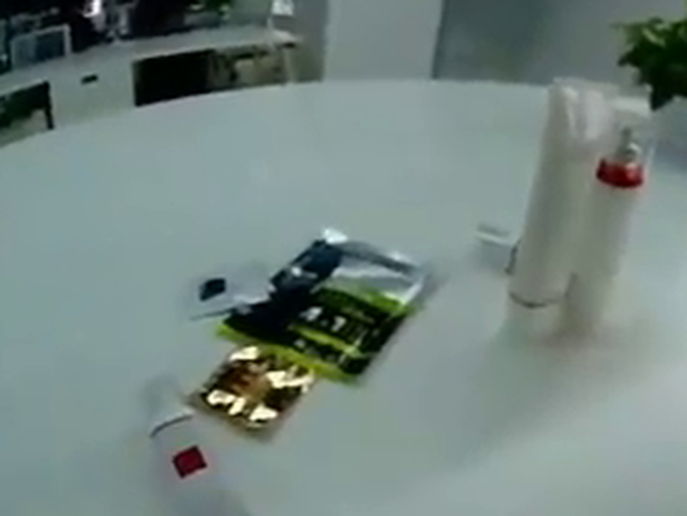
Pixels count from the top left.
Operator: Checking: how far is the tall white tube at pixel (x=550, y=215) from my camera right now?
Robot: 29.6 cm, roughly.
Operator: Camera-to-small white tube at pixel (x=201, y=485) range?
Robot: Around 21.1 cm.
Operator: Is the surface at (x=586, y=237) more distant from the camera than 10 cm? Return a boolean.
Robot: true
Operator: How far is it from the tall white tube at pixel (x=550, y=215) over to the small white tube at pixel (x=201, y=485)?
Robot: Approximately 24.7 cm.
